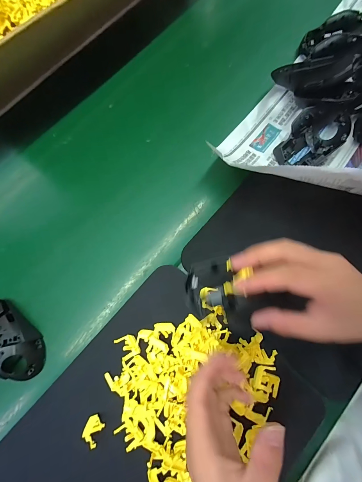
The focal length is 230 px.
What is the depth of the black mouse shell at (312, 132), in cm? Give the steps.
Opposite edges: (276, 160), (349, 113)
True span ≈ 13.5 cm
Apparent span = √((349 − 276)² + (160 − 113)²) = 87 px
Depth = focal length × true span ÷ apparent span = 230 × 13.5 ÷ 87 = 35.7 cm
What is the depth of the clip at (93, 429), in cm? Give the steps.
Opposite edges: (99, 415), (87, 444)
True span ≈ 3.8 cm
Apparent span = √((99 − 87)² + (444 − 415)²) = 31 px
Depth = focal length × true span ÷ apparent span = 230 × 3.8 ÷ 31 = 28.2 cm
